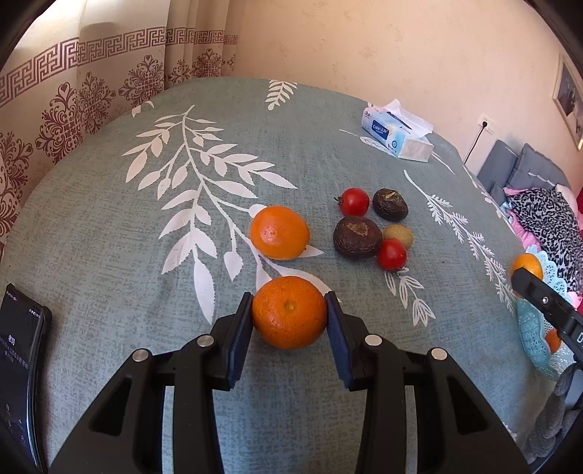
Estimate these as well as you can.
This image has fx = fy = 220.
[request] Along the viewing direction, how far away is the spot at pixel (167, 247)?
[reply] 0.148m.
[request] am i right that the spot at pixel (235, 246) is further from camera than the spot at pixel (365, 70)
[reply] No.
[request] Range to the spot at pixel (460, 144)?
[reply] 1.019m.
[request] From this vantage point, how far off is the spot at pixel (113, 309)?
[reply] 0.107m.
[request] Work out how far the spot at pixel (153, 300) is from the camera's viewpoint.
[reply] 0.121m.
